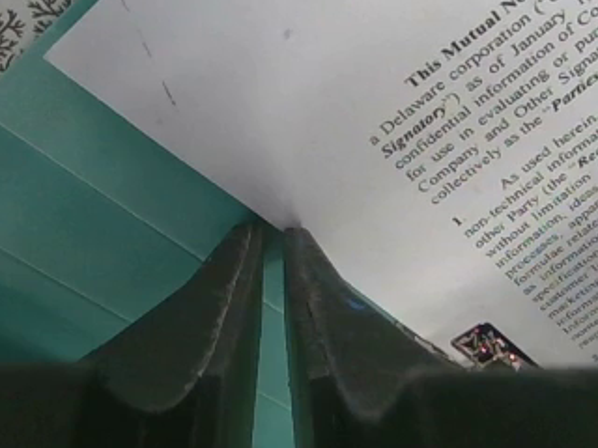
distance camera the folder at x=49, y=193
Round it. 13 centimetres
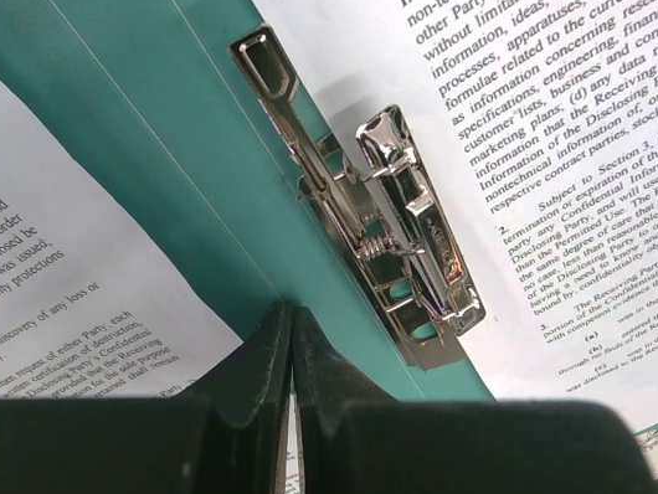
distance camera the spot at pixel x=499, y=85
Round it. 14 centimetres
